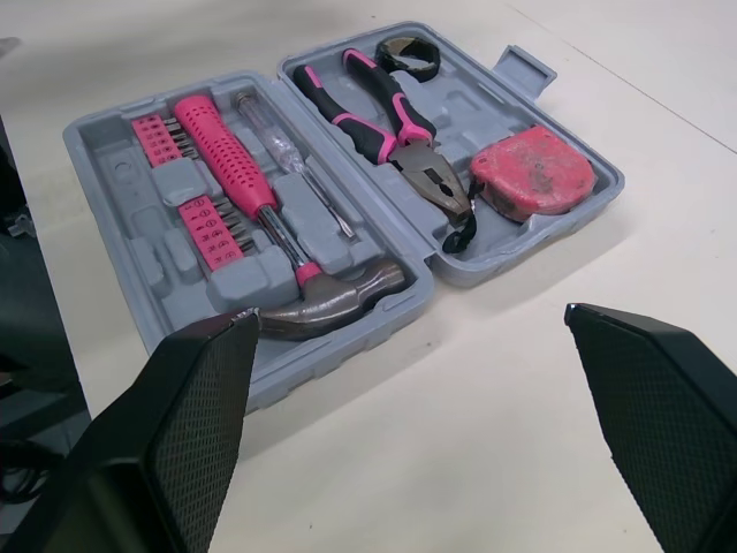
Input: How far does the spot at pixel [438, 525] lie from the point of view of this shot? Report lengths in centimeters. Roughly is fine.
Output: Its depth is about 16 centimeters.
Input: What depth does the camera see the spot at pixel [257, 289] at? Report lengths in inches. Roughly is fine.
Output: It's 8 inches away.
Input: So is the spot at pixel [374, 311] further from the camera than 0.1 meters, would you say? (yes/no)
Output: yes
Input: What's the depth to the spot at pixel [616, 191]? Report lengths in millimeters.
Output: Roughly 237 millimeters.
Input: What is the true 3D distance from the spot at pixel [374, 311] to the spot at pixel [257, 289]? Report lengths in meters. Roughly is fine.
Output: Estimated: 0.05 meters.
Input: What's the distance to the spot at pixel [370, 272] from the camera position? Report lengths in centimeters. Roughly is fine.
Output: About 21 centimeters.
